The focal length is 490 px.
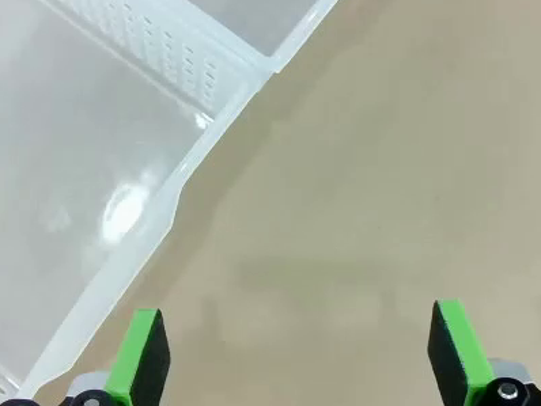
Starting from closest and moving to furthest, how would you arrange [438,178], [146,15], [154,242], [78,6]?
[154,242] < [146,15] < [78,6] < [438,178]

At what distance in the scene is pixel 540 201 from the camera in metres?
0.284

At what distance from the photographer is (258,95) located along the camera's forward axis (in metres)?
0.270

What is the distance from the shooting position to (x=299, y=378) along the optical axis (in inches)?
10.18

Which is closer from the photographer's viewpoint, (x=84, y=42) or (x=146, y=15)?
(x=146, y=15)

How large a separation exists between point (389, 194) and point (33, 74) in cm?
21.5

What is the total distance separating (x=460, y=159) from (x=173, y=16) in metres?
0.184

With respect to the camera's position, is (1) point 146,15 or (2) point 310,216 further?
(2) point 310,216

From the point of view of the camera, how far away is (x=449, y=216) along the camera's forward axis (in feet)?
0.904

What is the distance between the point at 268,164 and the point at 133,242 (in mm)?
104

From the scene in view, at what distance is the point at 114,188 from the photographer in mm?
254

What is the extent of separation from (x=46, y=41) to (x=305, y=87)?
153 mm

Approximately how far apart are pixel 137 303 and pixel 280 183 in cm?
10.0

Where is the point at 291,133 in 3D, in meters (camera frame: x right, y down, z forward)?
(0.012, -0.038, 0.270)

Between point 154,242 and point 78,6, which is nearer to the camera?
point 154,242

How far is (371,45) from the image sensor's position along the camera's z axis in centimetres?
28.0

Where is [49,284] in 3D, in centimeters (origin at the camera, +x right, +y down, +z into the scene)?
(-11.8, 4.5, 24.5)

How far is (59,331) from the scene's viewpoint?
0.583 ft

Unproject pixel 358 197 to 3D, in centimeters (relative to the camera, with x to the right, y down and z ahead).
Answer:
(4.8, -0.3, 27.1)

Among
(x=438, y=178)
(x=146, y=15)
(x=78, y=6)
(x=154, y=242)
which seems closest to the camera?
(x=154, y=242)

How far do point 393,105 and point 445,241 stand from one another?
0.279 ft

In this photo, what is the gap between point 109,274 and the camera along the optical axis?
0.181m

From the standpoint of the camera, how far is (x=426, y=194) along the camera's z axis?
275 mm
